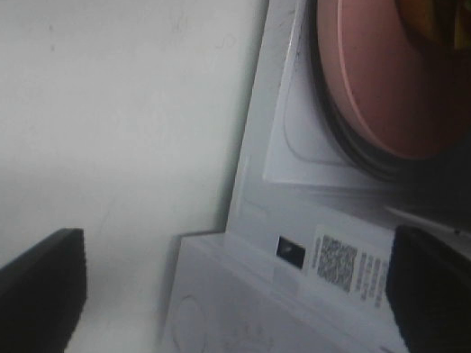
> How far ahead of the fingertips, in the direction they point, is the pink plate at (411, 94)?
Approx. 224mm.
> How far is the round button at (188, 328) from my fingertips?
Approx. 181mm.
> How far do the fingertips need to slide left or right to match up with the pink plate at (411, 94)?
134mm to the right.
